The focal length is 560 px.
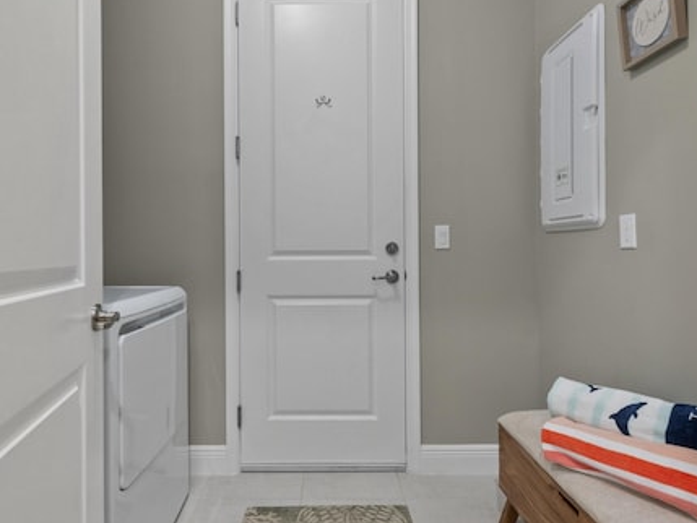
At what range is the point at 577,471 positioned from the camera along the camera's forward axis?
1.50 meters

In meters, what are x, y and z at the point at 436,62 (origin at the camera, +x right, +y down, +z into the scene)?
(0.40, -0.92, 2.65)

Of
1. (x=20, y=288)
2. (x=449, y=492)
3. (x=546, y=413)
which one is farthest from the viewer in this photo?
(x=449, y=492)

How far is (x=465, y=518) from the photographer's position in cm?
218

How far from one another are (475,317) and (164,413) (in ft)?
4.73

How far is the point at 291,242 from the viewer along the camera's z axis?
261 centimetres

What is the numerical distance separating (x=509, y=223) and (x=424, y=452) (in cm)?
114

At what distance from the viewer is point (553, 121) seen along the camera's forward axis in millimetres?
2412

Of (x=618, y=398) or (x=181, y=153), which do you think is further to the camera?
(x=181, y=153)

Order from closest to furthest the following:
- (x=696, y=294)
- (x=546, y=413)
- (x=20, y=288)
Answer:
(x=20, y=288)
(x=696, y=294)
(x=546, y=413)

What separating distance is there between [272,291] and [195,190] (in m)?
0.59

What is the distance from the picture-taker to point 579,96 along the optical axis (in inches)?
86.3

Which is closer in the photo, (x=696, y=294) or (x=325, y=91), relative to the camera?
(x=696, y=294)

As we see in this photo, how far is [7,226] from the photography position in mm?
708

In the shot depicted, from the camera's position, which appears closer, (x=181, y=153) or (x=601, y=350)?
(x=601, y=350)

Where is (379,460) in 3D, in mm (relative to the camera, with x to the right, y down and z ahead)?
(141, 929, 2614)

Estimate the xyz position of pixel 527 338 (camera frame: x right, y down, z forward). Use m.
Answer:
(0.83, 0.36, 2.66)

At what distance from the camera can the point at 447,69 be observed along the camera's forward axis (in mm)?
2650

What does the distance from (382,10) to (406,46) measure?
0.65 feet

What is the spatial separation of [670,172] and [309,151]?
1.48 m

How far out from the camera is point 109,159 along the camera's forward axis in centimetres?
258

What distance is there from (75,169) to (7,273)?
1.08 feet

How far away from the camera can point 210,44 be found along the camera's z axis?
2.61 meters
